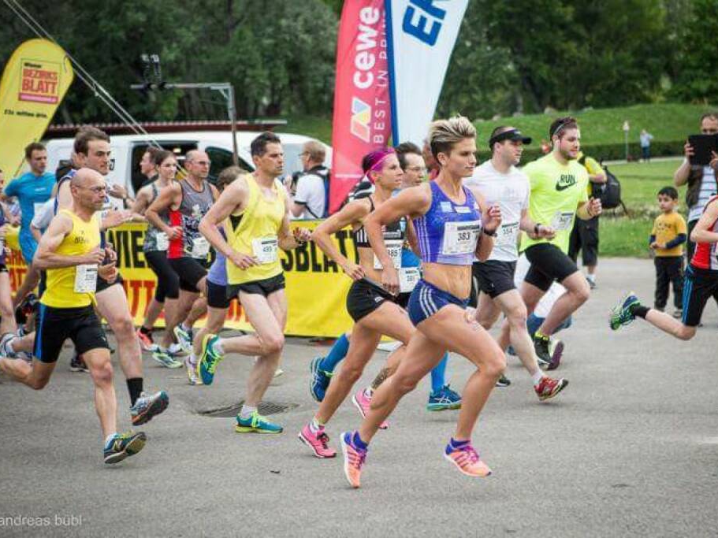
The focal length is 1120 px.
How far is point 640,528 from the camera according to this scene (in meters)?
4.97

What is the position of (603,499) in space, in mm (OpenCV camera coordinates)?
(1205, 1135, 5491)

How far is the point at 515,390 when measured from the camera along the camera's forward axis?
28.8 ft

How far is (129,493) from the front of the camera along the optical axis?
604 cm

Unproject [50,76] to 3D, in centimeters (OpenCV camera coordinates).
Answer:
(-474, -296, 1726)

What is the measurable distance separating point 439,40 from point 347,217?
5504mm

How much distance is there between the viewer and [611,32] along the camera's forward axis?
2926 inches

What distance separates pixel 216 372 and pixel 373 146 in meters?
3.99

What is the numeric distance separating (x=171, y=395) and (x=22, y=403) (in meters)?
1.18

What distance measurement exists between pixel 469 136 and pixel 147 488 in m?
2.61

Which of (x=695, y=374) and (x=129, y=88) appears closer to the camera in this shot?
(x=695, y=374)

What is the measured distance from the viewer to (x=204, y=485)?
20.1 feet

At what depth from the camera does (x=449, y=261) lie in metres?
5.98

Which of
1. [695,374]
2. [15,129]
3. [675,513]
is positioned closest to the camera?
[675,513]

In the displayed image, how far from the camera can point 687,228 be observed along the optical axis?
39.3ft

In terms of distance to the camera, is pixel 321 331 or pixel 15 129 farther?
pixel 15 129

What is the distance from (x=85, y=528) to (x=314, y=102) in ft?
152

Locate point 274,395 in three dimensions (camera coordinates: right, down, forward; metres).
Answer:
(-0.68, 1.03, 9.07)

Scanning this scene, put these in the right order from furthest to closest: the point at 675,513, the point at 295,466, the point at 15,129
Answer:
1. the point at 15,129
2. the point at 295,466
3. the point at 675,513

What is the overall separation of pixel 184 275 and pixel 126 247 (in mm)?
2827

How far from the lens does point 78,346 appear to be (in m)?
6.96

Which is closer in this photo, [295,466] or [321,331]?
[295,466]

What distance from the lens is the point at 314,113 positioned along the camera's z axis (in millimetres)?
54006
